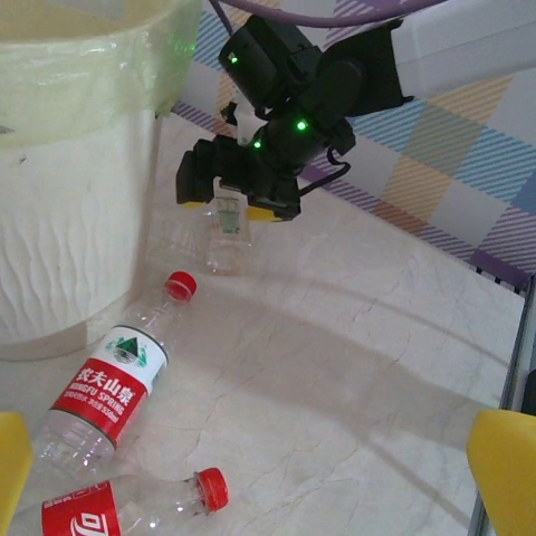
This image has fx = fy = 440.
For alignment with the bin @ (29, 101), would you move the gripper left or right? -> Left.
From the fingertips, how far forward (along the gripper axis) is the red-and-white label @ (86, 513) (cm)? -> 12.0 centimetres in the pointing direction.
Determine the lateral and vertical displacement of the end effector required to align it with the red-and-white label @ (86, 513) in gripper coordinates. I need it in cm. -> Go 10.5 centimetres to the left and 19.8 centimetres down.
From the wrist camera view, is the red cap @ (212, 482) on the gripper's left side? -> Yes
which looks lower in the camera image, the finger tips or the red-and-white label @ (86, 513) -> The red-and-white label @ (86, 513) is lower in the camera image.
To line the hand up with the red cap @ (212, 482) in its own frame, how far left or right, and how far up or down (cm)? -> To line the gripper up with the red cap @ (212, 482) in its own frame, it should move 2.5 centimetres to the left and 21.7 centimetres down.
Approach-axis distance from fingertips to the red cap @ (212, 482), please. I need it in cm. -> That'd be 15.8 centimetres.
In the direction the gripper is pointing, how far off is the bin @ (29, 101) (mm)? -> The bin @ (29, 101) is 182 millimetres ahead.
